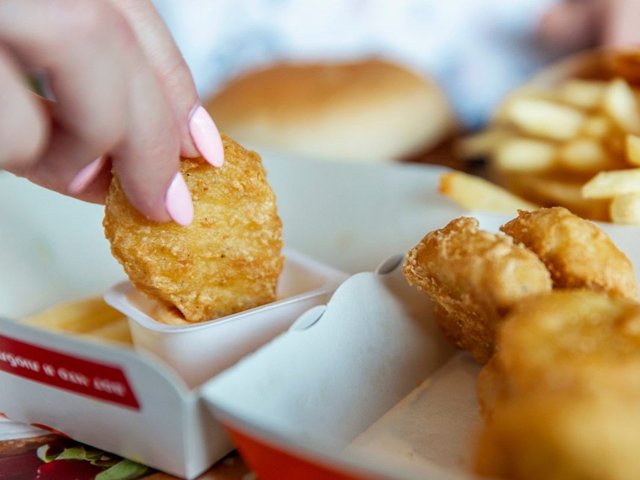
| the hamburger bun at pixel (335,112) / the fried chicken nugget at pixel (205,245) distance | 20 cm |
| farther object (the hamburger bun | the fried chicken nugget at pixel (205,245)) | the hamburger bun |
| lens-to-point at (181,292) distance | 23 cm |
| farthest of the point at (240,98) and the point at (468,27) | the point at (468,27) |
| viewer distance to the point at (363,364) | 22 cm |
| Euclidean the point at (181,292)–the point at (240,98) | 22 cm |
